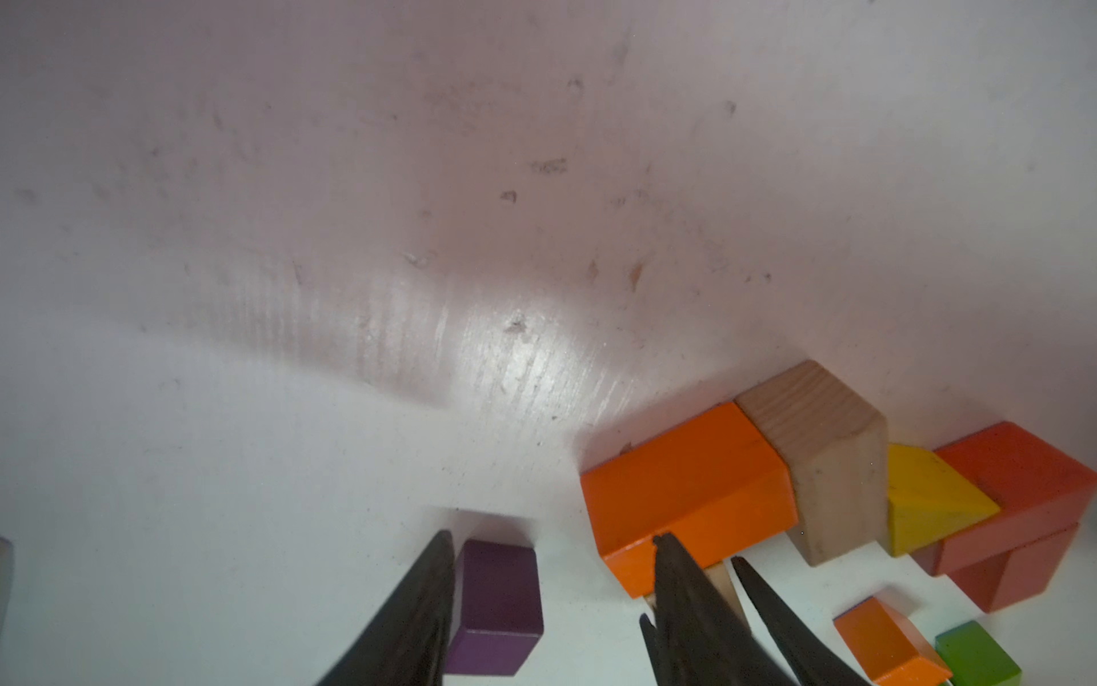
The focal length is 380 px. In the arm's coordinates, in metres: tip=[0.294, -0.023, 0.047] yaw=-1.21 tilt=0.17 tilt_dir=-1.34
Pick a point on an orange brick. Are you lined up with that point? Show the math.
Orange brick: pixel (703, 484)
Going straight down, the gripper lands at: (531, 445)
Gap right in the image ≈ 0.049 m
Gap up in the image ≈ 0.000 m
Image right, in the arm's axes = (cos(yaw), sin(yaw)) = (cos(-1.21), sin(-1.21)) = (0.353, -0.936)
Image up, in the arm's axes = (-sin(yaw), cos(yaw)) = (0.936, 0.353)
Move = gap right * image right + gap up * image up = 0.049 * (0.353, -0.936) + 0.000 * (0.936, 0.353) = (0.017, -0.046) m
Target = tip + move = (0.294, -0.023) + (0.017, -0.046) = (0.311, -0.069) m
Distance to move = sqrt(0.017^2 + (-0.046)^2) = 0.049 m
Lined up (within 0.02 m)? 0.049 >= 0.02, so no
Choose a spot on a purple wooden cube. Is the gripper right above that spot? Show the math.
Purple wooden cube: pixel (497, 630)
Going straight down, the gripper lands at: (531, 445)
Gap right in the image ≈ -0.016 m
Gap up in the image ≈ -0.047 m
Image right, in the arm's axes = (cos(yaw), sin(yaw)) = (cos(-1.21), sin(-1.21)) = (0.353, -0.936)
Image up, in the arm's axes = (-sin(yaw), cos(yaw)) = (0.936, 0.353)
Move = gap right * image right + gap up * image up = -0.016 * (0.353, -0.936) + (-0.047) * (0.936, 0.353) = (-0.050, -0.002) m
Target = tip + move = (0.294, -0.023) + (-0.050, -0.002) = (0.244, -0.025) m
Distance to move = sqrt((-0.050)^2 + (-0.002)^2) = 0.050 m
Lined up (within 0.02 m)? 0.050 >= 0.02, so no
